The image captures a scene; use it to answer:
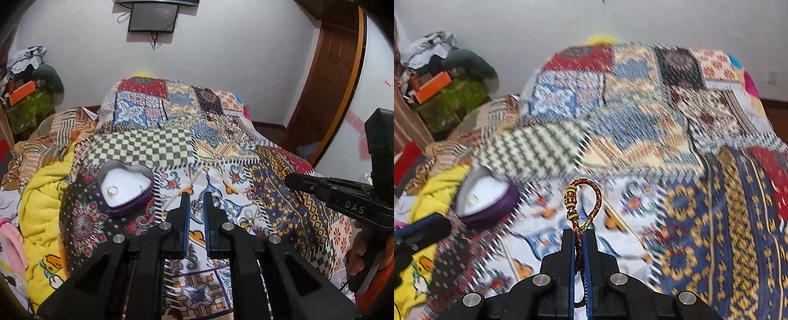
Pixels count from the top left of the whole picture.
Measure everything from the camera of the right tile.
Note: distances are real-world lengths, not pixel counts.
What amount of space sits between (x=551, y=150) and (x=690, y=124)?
0.926 ft

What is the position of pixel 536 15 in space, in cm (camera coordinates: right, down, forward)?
(-34.0, -98.2, 121.9)

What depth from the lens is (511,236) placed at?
26.2 centimetres

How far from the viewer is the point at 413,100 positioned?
122.3 cm

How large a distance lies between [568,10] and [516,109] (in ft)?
2.546

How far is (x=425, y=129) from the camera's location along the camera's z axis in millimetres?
1419

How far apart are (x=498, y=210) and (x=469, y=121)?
97.7 centimetres

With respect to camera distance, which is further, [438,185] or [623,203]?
[438,185]

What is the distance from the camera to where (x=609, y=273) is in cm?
8.1

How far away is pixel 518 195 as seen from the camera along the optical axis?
0.320 meters

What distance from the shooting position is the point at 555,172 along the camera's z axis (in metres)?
0.323

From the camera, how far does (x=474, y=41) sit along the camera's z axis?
135.7cm

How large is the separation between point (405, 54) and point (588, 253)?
1980 millimetres

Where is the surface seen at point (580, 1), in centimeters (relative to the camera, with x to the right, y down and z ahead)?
(-4.3, -100.8, 112.5)

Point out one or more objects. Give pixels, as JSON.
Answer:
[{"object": "braided red-and-gold bracelet", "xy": [582, 204]}]

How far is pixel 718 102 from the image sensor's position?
53.1 cm

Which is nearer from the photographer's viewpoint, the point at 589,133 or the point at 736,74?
the point at 589,133

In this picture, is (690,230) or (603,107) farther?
(603,107)
